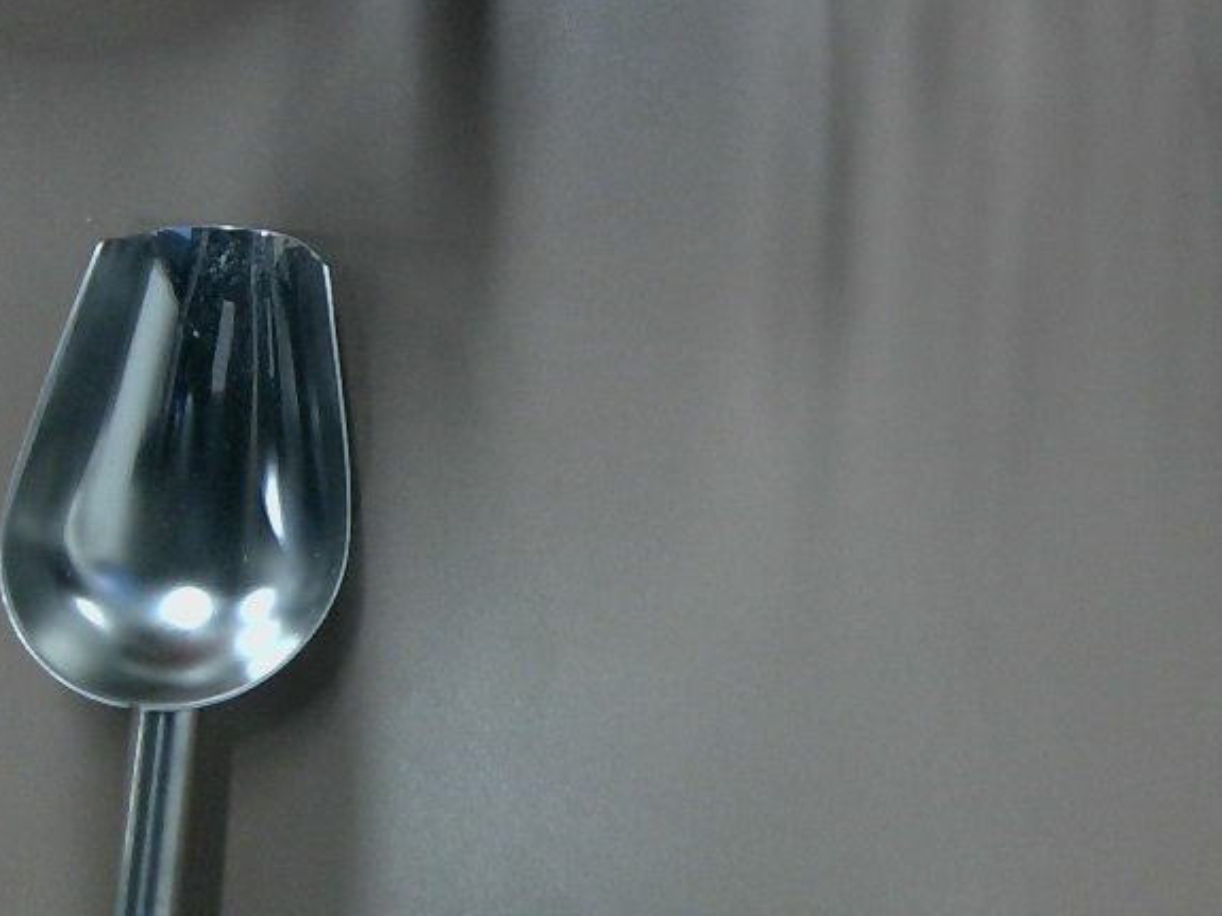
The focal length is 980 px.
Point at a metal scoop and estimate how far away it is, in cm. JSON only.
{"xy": [177, 470], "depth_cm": 28.6}
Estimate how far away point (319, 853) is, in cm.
32.0
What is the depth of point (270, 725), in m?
0.32
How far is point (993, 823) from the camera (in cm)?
34.2
